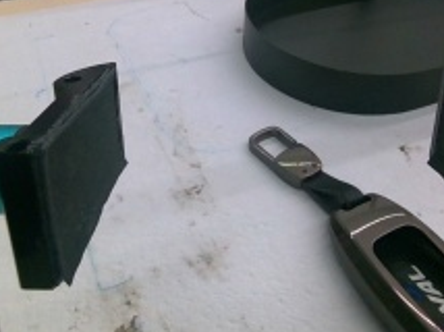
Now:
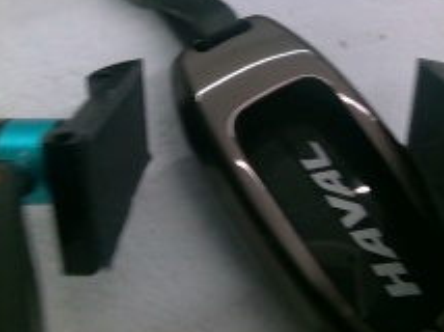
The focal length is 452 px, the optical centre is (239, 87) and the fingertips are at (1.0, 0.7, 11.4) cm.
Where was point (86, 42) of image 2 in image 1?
[268, 207]
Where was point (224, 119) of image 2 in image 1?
[368, 244]
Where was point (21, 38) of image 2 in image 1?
[231, 203]
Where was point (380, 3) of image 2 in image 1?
[437, 192]
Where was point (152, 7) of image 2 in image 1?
[306, 188]
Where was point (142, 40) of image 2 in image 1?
[300, 207]
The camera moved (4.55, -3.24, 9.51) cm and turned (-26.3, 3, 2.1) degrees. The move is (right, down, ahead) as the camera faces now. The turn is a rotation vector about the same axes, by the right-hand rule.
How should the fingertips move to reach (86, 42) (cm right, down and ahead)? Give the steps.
In image 1: (268, 207)
Lens distortion: small
With the camera's turn undone = (268, 207) rotated by (26.3, -3, -2.1) degrees = (244, -5)
Parallax in x = 244 - 86 = 158 px
Pixels from centre = 244 - 239 = 5 px
Depth = (focal length * move right - pixels from centre * move ahead) / parallax = (452 * 4.55 - 5 * 9.51) / 158 = (2056.6 - 47.55) / 158 = 2009.05 / 158 = 12.7 cm
Right of the camera = (x - centre x) * depth / focal length = (86 - 239) * 12.7 / 452 = -4.3 cm
Down from the camera = (y - centre y) * depth / focal length = (42 - 87) * 12.7 / 452 = -1.3 cm
From the fingertips = (right, down, depth) - fingertips = (-4.3, -1.3, 12.7) - (1.0, 0.7, 11.4) = (-5.3, -2.0, 1.3) cm
Is that point where the fingertips would close? no
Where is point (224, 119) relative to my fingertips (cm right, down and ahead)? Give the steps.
In image 1: (368, 244)
Lens distortion: small
With the camera's turn undone = (368, 244) rotated by (26.3, -3, -2.1) degrees = (339, 26)
Parallax in x = 339 - 224 = 115 px
Pixels from centre = 339 - 239 = 100 px
Depth = (focal length * move right - pixels from centre * move ahead) / parallax = (452 * 4.55 - 100 * 9.51) / 115 = (2056.6 - 951) / 115 = 1105.6 / 115 = 9.6 cm
Right of the camera = (x - centre x) * depth / focal length = (224 - 239) * 9.6 / 452 = -0.3 cm
Down from the camera = (y - centre y) * depth / focal length = (119 - 87) * 9.6 / 452 = 0.7 cm
From the fingertips = (right, down, depth) - fingertips = (-0.3, 0.7, 9.6) - (1.0, 0.7, 11.4) = (-1.3, 0.0, -1.8) cm
Is that point where the fingertips would close? yes
